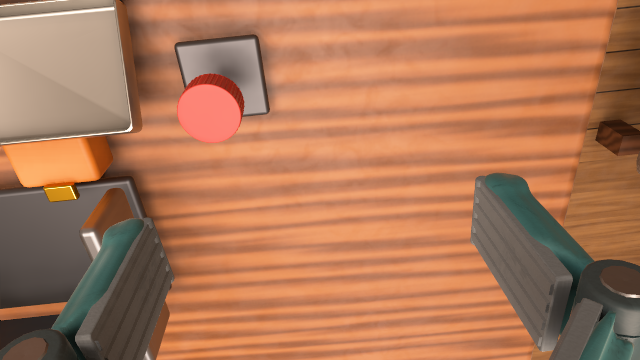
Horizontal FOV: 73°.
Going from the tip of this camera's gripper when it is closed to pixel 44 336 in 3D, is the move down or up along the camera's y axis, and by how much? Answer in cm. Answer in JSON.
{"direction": "down", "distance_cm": 1.8}

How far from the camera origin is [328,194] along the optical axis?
0.609 metres

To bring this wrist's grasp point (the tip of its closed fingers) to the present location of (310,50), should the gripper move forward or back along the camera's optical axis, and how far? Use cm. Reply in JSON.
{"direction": "forward", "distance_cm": 37.1}

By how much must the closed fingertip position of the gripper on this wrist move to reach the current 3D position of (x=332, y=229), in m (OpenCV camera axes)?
(0.019, 0.058, 0.504)

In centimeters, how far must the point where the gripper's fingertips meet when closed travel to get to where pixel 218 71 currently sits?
40.3

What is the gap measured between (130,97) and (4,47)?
0.155m

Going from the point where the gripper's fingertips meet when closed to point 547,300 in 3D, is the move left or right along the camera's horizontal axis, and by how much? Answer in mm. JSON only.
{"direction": "right", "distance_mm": 51}

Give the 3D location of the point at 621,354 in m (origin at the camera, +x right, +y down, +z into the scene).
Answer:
(0.057, 0.033, 0.082)

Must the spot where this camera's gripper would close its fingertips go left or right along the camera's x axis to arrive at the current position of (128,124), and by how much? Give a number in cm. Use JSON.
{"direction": "left", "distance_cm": 21.0}

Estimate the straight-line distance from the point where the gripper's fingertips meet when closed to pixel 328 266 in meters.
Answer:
0.553

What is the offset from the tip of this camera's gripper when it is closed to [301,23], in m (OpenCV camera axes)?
(-0.020, -0.191, 0.355)

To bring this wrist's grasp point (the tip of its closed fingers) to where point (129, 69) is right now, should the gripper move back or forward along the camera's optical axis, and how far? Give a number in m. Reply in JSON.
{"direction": "forward", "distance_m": 0.322}

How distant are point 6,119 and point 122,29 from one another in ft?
0.548

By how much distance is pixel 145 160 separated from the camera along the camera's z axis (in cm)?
56.6

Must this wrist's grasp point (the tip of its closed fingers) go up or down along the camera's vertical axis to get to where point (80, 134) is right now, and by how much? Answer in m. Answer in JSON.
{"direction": "up", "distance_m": 0.062}

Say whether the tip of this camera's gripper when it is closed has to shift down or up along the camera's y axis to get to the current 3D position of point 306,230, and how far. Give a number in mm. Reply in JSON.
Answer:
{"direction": "down", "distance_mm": 59}

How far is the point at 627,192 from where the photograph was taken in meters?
1.629

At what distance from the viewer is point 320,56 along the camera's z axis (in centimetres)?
51.1

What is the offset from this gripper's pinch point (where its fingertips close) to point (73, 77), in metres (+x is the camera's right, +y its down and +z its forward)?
(-0.267, -0.126, 0.337)

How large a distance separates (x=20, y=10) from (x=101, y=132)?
153 mm
